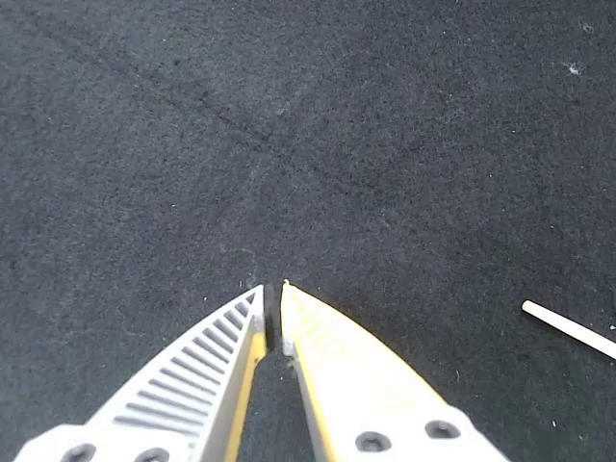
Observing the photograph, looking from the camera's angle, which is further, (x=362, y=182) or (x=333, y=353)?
(x=362, y=182)

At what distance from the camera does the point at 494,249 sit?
189mm

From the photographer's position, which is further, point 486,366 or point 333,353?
point 486,366

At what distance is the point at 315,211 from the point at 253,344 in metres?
0.08

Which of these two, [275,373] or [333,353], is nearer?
[333,353]

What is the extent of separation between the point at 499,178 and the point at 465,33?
0.249ft

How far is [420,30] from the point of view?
213 mm

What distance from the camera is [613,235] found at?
0.647ft

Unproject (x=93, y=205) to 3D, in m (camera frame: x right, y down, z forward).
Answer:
(-0.080, -0.008, 0.174)

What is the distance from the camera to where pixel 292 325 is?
4.61 inches

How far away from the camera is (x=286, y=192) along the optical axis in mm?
185

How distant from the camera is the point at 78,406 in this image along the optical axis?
0.15m

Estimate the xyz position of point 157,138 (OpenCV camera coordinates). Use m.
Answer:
(-0.059, -0.037, 0.184)

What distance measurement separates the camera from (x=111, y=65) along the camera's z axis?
7.49 inches

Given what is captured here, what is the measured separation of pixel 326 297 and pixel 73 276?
97mm

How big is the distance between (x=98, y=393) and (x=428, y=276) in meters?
0.13

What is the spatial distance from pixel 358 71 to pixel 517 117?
7.8cm

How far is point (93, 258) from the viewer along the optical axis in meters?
0.17

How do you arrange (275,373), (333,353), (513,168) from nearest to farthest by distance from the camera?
(333,353) → (275,373) → (513,168)

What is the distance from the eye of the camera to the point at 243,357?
0.350 ft

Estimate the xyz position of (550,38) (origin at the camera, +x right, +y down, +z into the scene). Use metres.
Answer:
(0.127, -0.095, 0.221)

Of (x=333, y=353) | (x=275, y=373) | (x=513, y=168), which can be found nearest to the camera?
(x=333, y=353)
